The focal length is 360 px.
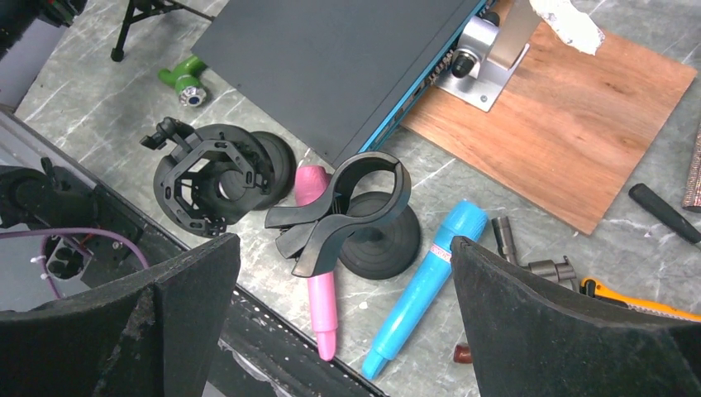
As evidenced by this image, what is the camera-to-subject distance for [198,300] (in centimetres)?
11.2

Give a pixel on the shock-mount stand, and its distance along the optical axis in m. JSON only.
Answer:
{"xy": [210, 179], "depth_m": 0.359}

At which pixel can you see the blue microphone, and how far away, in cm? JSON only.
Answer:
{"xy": [426, 285], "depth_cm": 40.4}

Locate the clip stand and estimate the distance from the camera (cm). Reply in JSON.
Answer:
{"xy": [368, 240], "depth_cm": 43.8}

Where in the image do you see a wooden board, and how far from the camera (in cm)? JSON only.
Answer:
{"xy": [579, 115], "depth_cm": 41.6}

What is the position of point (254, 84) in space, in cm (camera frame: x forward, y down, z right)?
(45.7, -14.3, -13.1)

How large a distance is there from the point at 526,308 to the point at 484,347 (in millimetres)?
34

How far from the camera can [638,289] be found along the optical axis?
391mm

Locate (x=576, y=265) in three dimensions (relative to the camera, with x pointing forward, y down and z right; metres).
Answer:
(0.406, 0.079, 0.251)

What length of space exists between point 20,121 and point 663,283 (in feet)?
3.155

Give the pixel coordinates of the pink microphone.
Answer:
(318, 280)

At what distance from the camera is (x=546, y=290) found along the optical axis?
3.41 inches

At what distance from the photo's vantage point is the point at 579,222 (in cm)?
40.1

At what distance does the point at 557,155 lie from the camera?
415mm

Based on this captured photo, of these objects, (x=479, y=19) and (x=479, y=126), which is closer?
(x=479, y=19)

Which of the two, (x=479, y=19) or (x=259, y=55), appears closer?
(x=479, y=19)

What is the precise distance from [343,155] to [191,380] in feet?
1.066

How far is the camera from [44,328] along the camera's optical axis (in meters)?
0.058

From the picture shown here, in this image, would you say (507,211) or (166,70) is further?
(166,70)

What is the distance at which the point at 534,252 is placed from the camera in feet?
1.368

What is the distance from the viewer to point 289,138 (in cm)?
50.0

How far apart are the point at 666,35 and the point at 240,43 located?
52.3 centimetres
